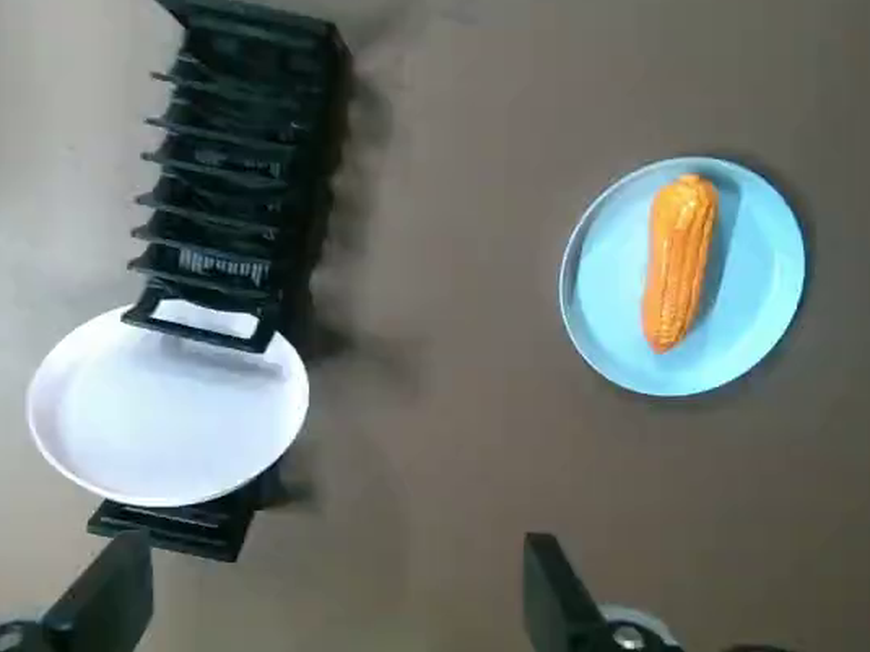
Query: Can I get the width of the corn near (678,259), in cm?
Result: 4.2 cm.
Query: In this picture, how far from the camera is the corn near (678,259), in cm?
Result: 45.3 cm.
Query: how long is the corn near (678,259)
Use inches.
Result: 5.3 in.
